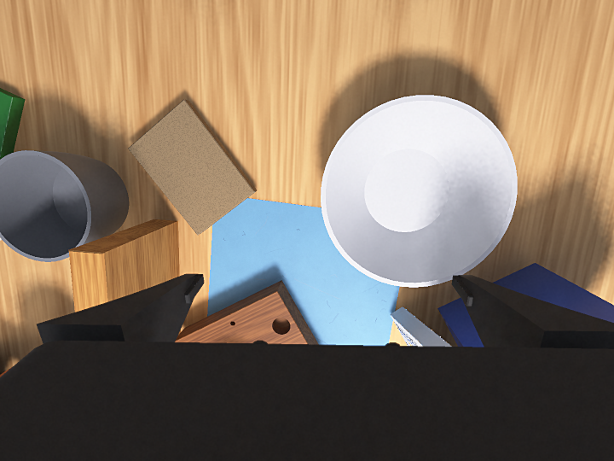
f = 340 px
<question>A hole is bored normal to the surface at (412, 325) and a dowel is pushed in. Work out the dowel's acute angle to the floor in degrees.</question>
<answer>0</answer>
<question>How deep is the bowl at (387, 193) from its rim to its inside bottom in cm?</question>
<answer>4.3</answer>
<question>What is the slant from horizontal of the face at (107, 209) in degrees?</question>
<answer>87</answer>
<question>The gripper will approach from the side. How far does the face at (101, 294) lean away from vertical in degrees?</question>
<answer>88</answer>
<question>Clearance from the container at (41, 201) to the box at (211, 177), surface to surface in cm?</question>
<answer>3.0</answer>
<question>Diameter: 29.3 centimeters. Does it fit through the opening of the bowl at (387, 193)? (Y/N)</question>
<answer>N</answer>
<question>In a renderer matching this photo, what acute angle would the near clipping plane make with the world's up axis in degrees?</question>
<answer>77</answer>
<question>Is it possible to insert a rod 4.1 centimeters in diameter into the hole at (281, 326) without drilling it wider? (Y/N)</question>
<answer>N</answer>
